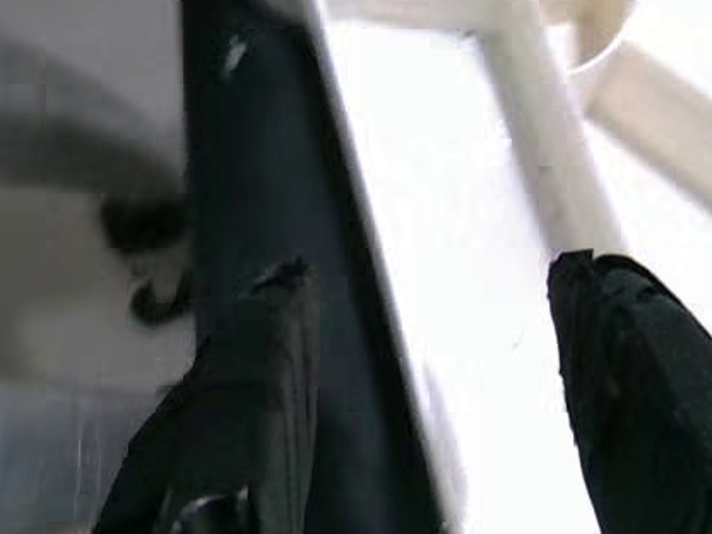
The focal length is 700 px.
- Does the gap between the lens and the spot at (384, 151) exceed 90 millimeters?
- Yes.
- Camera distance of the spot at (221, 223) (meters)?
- 0.210 meters.
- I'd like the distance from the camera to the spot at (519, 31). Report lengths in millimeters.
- 199 millimeters.
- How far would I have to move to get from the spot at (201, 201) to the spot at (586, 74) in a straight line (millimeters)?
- 122 millimeters.
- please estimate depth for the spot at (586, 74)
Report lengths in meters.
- 0.196 meters.
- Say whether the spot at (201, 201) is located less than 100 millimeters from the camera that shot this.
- No.
